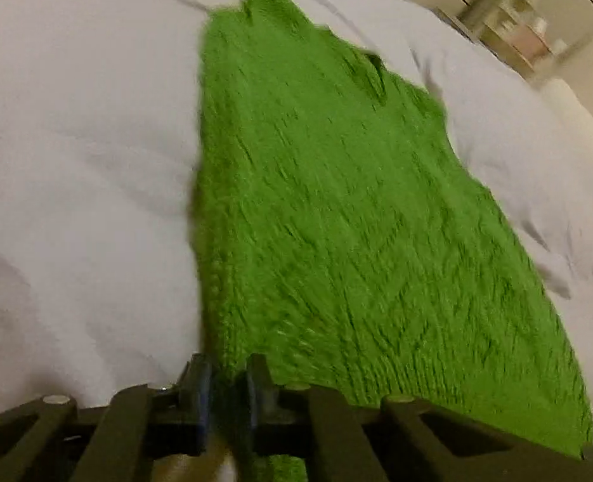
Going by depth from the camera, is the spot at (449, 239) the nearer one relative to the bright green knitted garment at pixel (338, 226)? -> no
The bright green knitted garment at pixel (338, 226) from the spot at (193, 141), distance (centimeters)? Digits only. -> 9
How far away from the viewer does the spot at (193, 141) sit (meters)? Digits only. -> 0.24
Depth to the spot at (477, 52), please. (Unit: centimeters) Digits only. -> 115
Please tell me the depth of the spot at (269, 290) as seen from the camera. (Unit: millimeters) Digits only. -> 194
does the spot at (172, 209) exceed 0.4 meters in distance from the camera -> no
